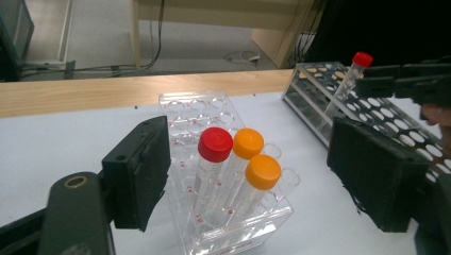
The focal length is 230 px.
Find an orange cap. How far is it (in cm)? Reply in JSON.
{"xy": [264, 172], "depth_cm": 14.1}
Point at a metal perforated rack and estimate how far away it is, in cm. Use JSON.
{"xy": [317, 77], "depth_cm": 35.5}
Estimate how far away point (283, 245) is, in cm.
23.4
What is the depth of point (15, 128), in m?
0.262
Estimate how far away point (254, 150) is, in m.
0.154
